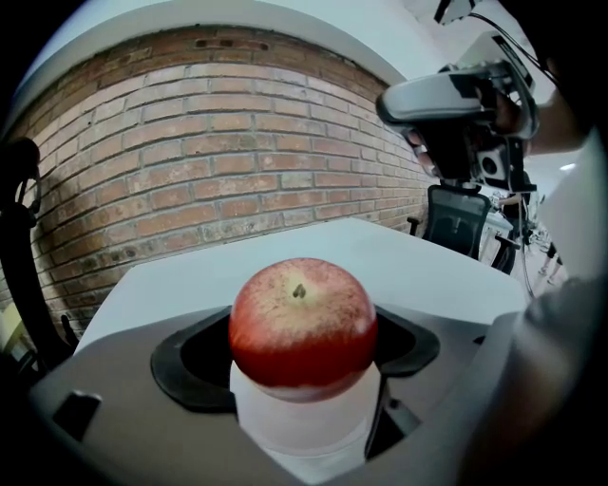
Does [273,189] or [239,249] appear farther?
[273,189]

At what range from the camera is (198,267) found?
0.27 m

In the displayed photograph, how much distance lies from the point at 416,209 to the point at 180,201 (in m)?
1.37

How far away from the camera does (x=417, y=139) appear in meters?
0.09

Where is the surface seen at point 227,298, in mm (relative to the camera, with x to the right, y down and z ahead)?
(-117, 89, 196)

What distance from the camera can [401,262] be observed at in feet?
0.85

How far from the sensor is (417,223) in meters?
0.64

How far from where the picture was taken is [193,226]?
31.7 cm

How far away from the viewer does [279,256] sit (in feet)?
1.01

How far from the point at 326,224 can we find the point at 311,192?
0.412ft

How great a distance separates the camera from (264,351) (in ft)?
0.20

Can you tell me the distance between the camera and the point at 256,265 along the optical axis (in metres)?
0.28

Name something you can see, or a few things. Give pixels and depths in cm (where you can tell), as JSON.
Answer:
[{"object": "brick wall", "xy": [219, 160], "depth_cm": 30.2}, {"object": "apple", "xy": [302, 319], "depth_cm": 6.7}, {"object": "plate", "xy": [305, 432]}]

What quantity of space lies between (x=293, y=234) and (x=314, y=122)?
36.8 cm

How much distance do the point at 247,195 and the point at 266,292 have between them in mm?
351

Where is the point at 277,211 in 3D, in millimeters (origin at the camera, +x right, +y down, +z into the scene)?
(-78, -90, 423)

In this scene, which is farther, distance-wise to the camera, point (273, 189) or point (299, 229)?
point (299, 229)

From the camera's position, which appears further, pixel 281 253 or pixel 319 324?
pixel 281 253
